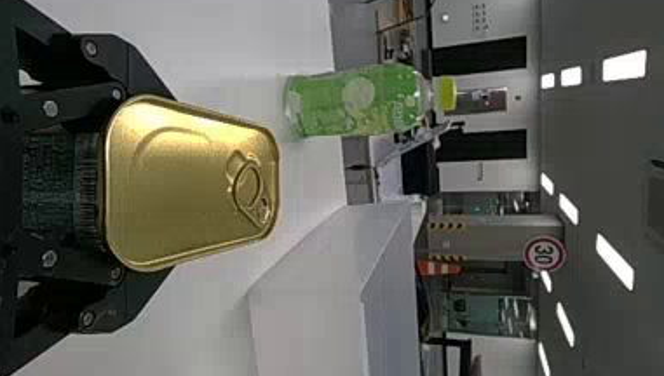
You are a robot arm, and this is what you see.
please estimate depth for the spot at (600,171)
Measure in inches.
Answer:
194.2 inches
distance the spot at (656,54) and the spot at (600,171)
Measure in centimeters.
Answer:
180.1 centimeters
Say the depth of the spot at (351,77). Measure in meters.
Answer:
0.333 meters
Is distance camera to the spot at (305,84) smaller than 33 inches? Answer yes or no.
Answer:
Yes
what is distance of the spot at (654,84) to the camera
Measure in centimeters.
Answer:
358.2 centimeters
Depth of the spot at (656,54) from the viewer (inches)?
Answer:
140.0 inches
